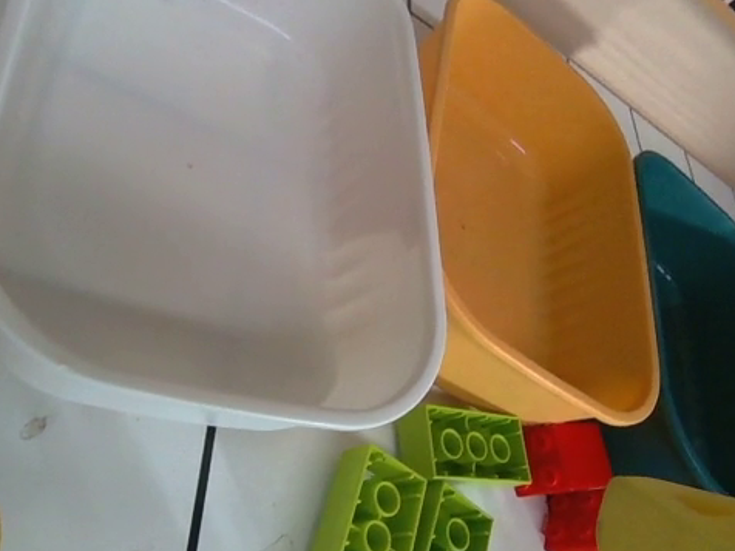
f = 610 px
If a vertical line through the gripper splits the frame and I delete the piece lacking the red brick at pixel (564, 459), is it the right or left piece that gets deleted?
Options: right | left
left
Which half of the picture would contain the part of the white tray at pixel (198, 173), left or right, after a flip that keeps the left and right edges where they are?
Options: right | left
left
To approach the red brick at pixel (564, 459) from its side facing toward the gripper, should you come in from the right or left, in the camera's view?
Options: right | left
left
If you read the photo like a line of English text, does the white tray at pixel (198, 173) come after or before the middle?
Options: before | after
before
